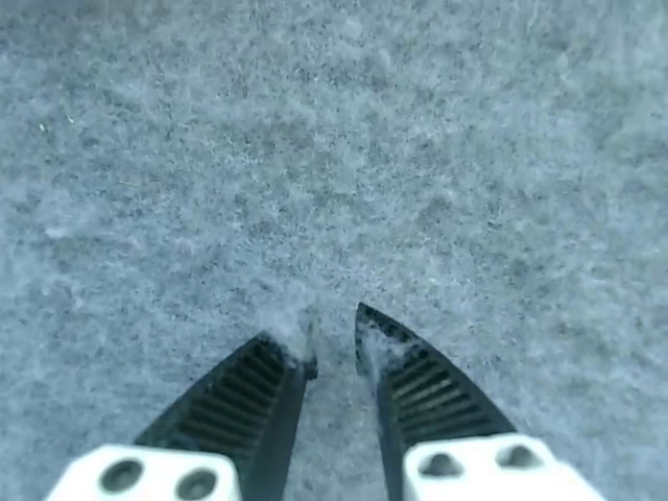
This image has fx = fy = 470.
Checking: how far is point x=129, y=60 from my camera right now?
about 13.7 centimeters
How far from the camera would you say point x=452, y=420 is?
about 8.7 centimeters
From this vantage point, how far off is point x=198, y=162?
about 13.5 centimeters
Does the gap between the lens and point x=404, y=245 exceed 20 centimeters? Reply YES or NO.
NO
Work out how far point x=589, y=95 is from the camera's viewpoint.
about 13.4 centimeters
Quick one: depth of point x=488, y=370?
about 13.0 centimeters
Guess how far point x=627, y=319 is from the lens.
about 13.0 centimeters
